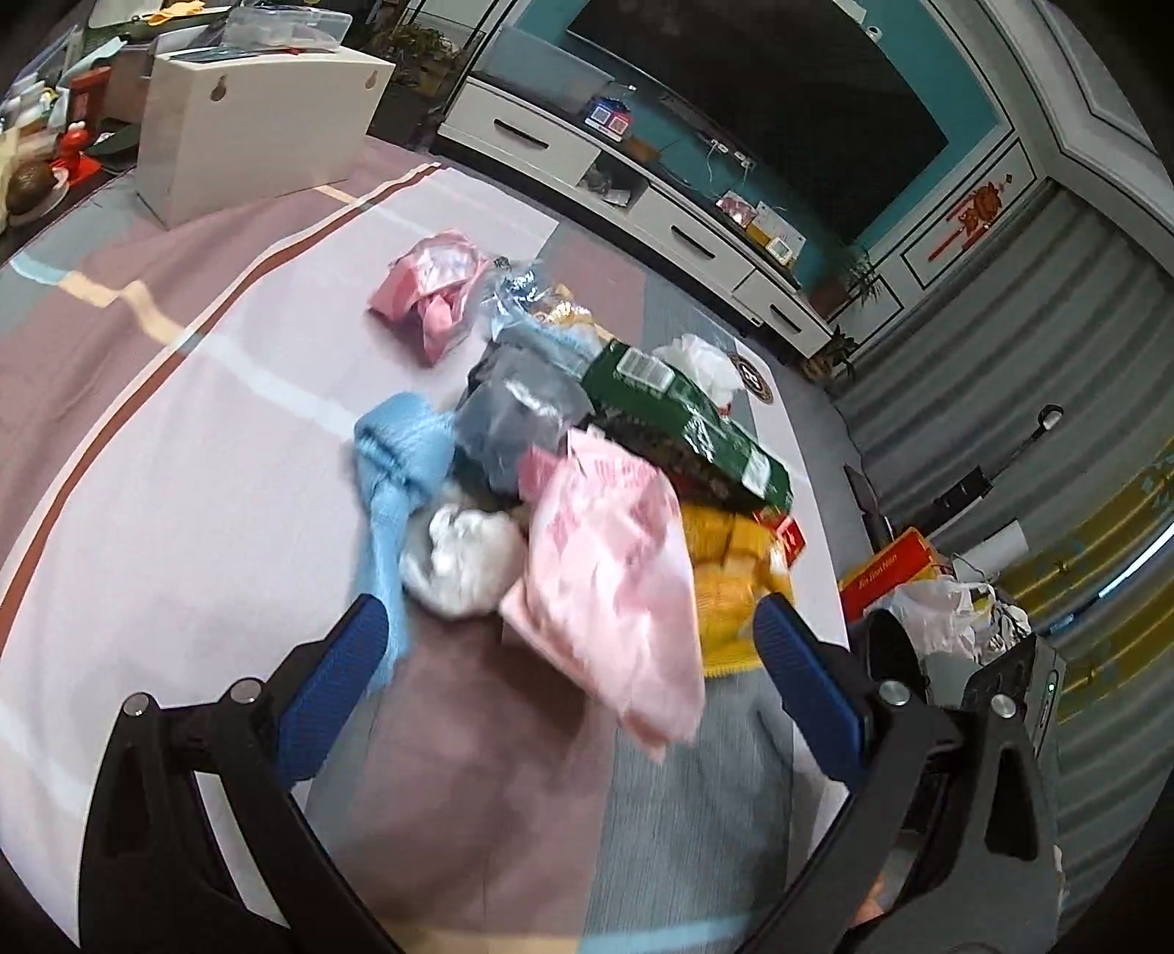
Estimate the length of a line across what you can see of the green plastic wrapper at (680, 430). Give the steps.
Physical size ≈ 14.1 cm
Endpoints: (591, 363), (788, 512)
Apparent size = √((788 − 591)² + (512 − 363)²) = 247 px
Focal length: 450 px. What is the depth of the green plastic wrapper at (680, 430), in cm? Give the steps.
Depth = focal length × physical size ÷ apparent size = 450 × 14.1 ÷ 247 = 25.7 cm
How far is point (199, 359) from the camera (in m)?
0.159
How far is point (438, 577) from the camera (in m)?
0.159
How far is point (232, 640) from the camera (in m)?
0.120
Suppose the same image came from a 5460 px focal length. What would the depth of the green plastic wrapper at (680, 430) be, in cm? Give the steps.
Depth = focal length × physical size ÷ apparent size = 5460 × 14.1 ÷ 247 = 311.7 cm
